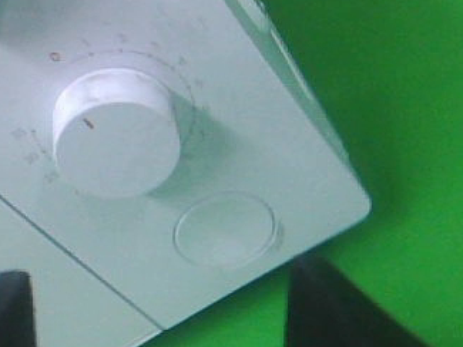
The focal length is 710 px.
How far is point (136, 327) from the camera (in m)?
0.263
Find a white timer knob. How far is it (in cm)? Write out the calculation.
Position in the image: (114, 125)
Opposite edges: (116, 68), (116, 196)
Apparent span = 196 - 68 = 128 px
Physical span ~ 3.8 cm
Depth = focal length * physical span / apparent span = 710 * 3.8 / 128 = 21.1 cm
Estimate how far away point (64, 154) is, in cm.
19.9
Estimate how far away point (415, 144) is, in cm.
26.9
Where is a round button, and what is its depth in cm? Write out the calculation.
Position in the image: (225, 229)
Opposite edges: (181, 253), (269, 209)
Apparent span = sqrt((269 - 181)**2 + (253 - 209)**2) = 98 px
Physical span ~ 3.4 cm
Depth = focal length * physical span / apparent span = 710 * 3.4 / 98 = 24.6 cm
